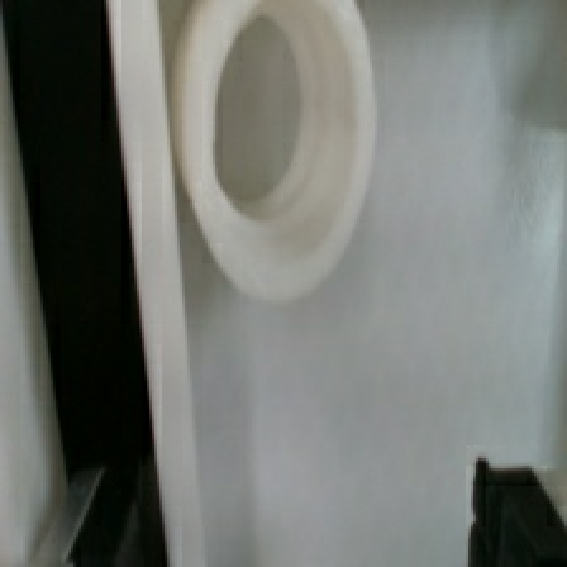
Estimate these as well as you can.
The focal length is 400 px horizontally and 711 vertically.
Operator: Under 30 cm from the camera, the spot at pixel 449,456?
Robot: Yes
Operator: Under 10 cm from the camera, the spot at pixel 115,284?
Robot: Yes
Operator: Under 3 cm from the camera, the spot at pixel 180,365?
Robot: No
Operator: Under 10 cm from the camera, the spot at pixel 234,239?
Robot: Yes
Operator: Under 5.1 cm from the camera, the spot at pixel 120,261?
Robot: No
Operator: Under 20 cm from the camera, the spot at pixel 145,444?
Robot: Yes
